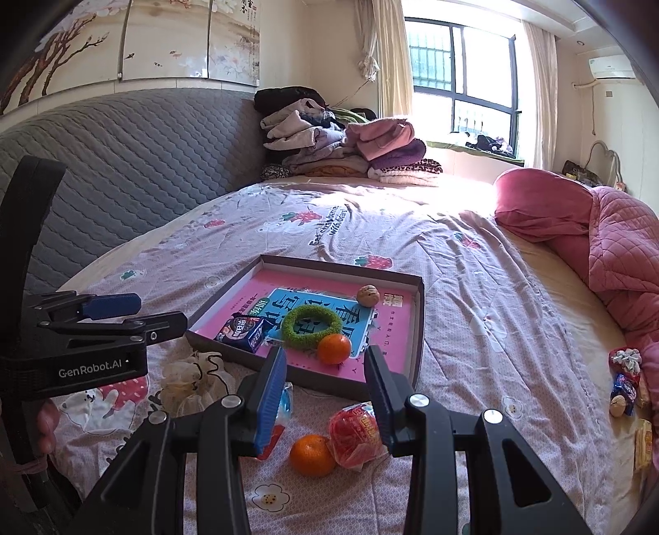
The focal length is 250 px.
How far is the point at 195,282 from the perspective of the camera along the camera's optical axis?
421mm

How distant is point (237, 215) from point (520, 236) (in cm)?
90.2

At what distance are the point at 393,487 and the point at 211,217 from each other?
81.4 centimetres

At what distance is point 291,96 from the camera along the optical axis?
3.782 ft

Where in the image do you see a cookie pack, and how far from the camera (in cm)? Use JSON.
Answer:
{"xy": [243, 330], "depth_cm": 30.3}

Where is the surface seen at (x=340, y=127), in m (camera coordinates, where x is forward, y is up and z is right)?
(1.361, 1.008, 0.087)

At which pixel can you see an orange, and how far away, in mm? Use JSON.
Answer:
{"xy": [312, 456], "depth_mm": 172}

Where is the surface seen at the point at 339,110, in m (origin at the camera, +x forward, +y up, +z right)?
(1.558, 1.333, 0.091)

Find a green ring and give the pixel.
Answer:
(313, 323)

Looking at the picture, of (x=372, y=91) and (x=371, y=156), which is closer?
(x=371, y=156)

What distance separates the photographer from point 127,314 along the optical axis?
6.58 inches

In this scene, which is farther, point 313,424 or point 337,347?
point 337,347

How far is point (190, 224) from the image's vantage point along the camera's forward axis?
0.698 metres

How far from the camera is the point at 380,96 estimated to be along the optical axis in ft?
6.576

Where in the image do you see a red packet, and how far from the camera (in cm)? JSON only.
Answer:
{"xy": [356, 434], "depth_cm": 17.1}

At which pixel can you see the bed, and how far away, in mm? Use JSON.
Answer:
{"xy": [474, 288], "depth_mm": 406}

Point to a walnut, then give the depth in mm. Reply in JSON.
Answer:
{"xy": [368, 295], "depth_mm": 365}

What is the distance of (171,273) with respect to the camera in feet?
1.541

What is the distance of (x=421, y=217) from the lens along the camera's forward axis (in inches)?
26.39

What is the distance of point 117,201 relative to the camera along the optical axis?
579mm

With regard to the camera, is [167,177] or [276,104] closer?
[167,177]

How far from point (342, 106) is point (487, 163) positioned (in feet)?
5.547

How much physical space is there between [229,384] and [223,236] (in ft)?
1.552
